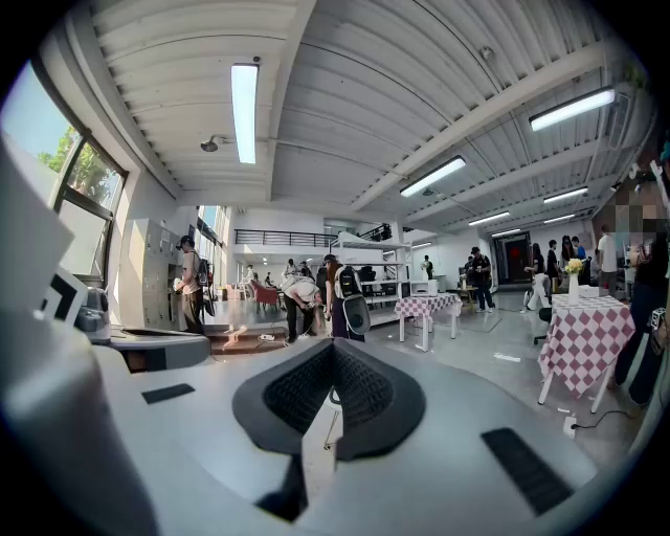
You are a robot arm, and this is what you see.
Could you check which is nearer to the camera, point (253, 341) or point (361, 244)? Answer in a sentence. Of point (253, 341) and point (361, 244), the camera is closer to point (253, 341).
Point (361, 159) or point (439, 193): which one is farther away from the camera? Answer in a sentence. Between point (361, 159) and point (439, 193), the one lying at greater depth is point (439, 193).
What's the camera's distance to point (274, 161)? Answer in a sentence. The image puts point (274, 161) at a depth of 2.06 metres.
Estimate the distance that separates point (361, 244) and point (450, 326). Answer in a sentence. As the crow flies, point (361, 244) to point (450, 326) is 2.60 metres.
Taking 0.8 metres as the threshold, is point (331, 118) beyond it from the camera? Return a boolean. True
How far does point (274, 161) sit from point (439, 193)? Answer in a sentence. The distance from point (439, 193) to point (274, 161) is 2.93 metres.
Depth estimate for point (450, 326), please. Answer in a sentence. Measured from the camera, point (450, 326) is 2.78 metres away.
